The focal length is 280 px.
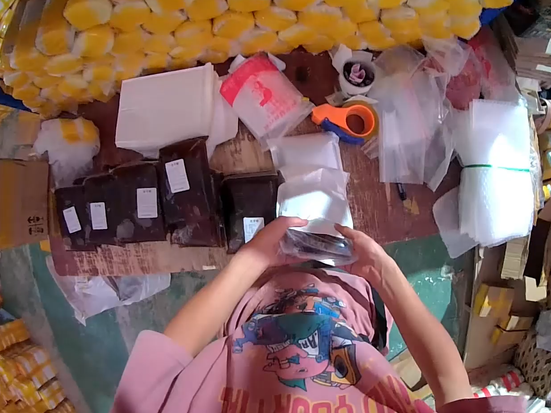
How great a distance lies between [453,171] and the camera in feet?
2.089

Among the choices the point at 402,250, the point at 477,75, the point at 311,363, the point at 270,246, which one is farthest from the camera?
the point at 402,250

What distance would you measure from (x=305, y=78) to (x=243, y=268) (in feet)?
1.701

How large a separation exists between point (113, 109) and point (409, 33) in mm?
861

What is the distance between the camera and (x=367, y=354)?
0.260m

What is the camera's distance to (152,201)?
1.961ft

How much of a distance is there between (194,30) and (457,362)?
799 mm

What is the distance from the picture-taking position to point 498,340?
3.896 feet

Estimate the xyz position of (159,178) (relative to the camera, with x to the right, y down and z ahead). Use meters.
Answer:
(-0.268, -0.064, 0.593)

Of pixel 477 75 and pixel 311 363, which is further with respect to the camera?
pixel 477 75

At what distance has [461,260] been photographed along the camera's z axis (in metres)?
1.333

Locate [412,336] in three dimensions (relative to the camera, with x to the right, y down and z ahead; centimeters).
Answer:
(21.1, 20.7, 35.8)

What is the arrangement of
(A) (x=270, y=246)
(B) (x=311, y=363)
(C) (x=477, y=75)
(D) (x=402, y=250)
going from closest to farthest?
1. (B) (x=311, y=363)
2. (A) (x=270, y=246)
3. (C) (x=477, y=75)
4. (D) (x=402, y=250)

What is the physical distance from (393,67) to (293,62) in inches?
10.68

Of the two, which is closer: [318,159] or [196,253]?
[318,159]

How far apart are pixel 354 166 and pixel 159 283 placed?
120.5 cm

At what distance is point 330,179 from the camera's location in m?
0.637

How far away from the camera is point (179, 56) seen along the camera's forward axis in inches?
23.31

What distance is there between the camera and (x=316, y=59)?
2.216ft

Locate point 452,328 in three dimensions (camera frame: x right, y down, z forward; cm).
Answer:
(110.5, 78.5, 135.4)

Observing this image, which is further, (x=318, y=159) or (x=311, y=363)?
(x=318, y=159)

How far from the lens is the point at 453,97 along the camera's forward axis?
58.8 centimetres

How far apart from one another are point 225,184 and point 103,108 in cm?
48.5
